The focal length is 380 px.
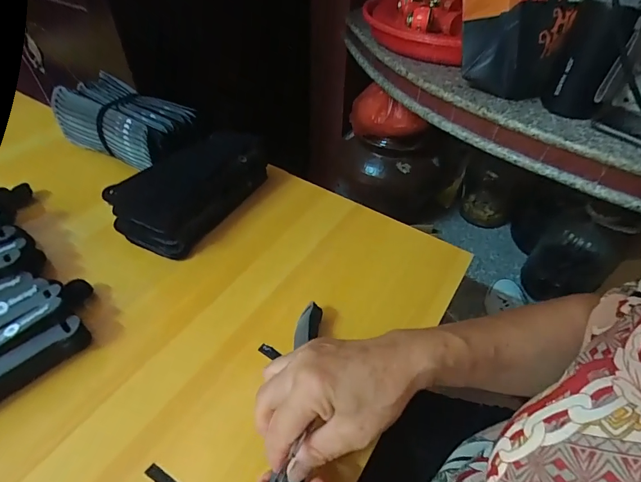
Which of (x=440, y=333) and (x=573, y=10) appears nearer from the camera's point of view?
(x=440, y=333)

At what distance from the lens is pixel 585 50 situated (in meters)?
0.528

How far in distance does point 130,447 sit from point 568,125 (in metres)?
0.664

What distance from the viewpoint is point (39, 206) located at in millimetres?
532

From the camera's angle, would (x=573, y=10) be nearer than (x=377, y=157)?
Yes

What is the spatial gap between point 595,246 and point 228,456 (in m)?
0.932

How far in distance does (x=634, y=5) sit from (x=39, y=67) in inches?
40.45

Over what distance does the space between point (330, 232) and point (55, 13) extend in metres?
0.589

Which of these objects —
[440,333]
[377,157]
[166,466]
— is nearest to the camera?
[440,333]

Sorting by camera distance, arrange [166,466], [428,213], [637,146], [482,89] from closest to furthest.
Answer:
[166,466] < [637,146] < [482,89] < [428,213]

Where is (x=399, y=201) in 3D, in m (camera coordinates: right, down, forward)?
(0.227, -0.114, 1.101)

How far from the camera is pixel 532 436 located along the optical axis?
8.13 inches

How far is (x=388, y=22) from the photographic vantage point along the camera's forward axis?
27.74 inches

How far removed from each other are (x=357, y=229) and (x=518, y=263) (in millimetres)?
791

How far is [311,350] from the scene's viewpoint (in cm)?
26.8

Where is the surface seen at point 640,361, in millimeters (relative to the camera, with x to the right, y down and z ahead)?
(163, 61, 195)

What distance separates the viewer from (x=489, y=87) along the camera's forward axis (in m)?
0.599

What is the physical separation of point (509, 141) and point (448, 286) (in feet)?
0.920

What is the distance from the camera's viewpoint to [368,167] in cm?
102.5

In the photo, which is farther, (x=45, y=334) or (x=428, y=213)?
(x=428, y=213)

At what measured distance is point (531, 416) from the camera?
0.217 m

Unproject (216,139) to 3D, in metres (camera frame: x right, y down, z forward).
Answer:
(-0.138, -0.134, 0.510)

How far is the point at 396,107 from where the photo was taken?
909 mm
